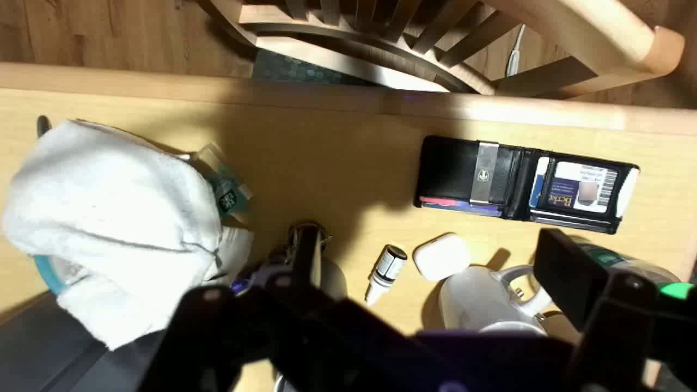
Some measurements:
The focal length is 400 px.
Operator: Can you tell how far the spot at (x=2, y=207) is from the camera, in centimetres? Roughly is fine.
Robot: About 45 centimetres
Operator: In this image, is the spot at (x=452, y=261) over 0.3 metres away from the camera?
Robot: Yes
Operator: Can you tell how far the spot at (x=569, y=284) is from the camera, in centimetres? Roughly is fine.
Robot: About 13 centimetres
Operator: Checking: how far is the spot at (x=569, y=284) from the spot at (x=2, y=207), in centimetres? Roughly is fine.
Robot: About 56 centimetres
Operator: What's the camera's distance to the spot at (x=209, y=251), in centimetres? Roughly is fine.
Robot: About 36 centimetres
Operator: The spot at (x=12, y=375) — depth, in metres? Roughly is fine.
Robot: About 0.33 metres
